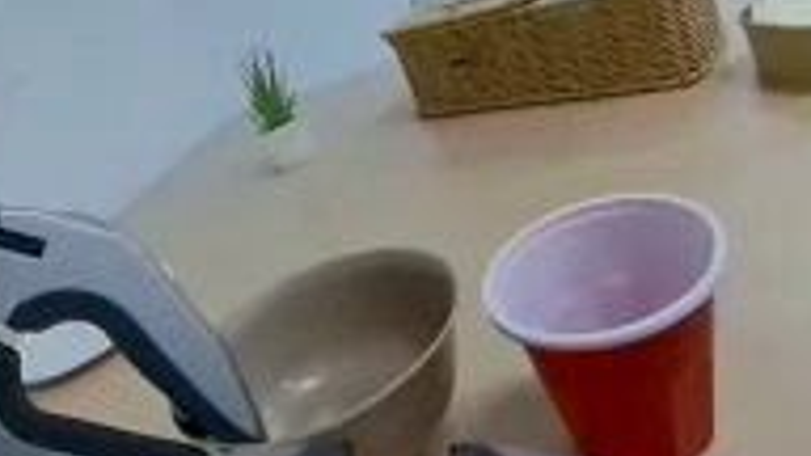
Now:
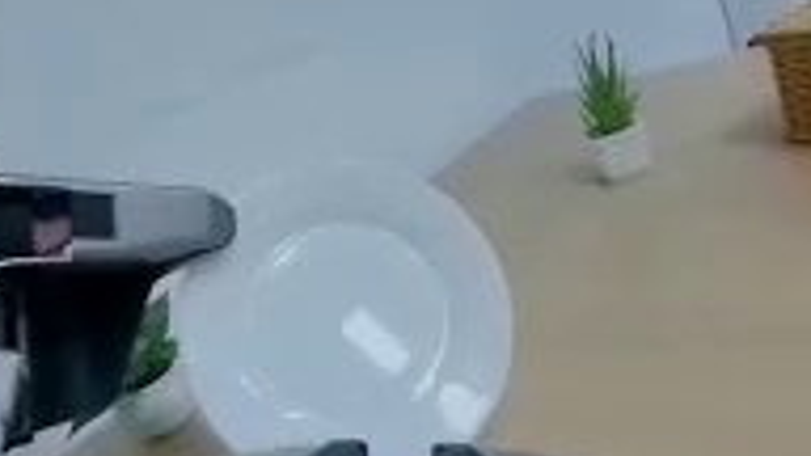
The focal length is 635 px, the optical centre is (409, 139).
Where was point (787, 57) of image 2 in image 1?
[406, 49]
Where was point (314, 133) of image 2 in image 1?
[21, 162]
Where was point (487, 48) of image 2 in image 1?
[185, 75]
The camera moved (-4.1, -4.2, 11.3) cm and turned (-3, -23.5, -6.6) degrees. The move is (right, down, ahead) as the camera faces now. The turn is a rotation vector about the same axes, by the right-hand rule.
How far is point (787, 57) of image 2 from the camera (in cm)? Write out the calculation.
In image 1: (406, 49)
Lens distortion: too large to triangulate
Depth by eye ≈ 46.9 cm
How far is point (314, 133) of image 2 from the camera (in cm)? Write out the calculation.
In image 1: (21, 162)
Lens distortion: too large to triangulate
Depth by eye ≈ 74.9 cm
